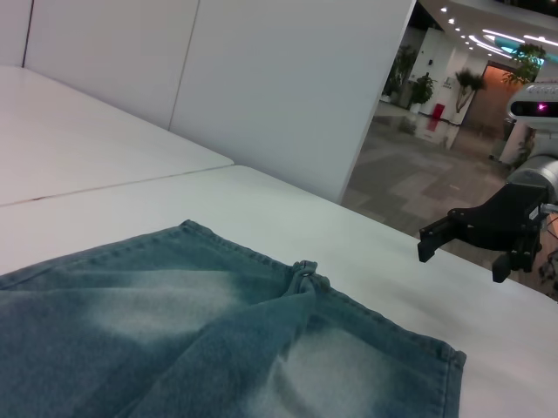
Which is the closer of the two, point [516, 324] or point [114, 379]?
Point [114, 379].
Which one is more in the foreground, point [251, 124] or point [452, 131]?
Point [251, 124].
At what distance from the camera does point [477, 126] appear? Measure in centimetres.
627.9 centimetres.
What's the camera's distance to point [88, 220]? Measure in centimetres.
58.1 centimetres.
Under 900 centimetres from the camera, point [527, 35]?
Yes.
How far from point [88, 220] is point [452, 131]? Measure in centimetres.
618.5 centimetres.
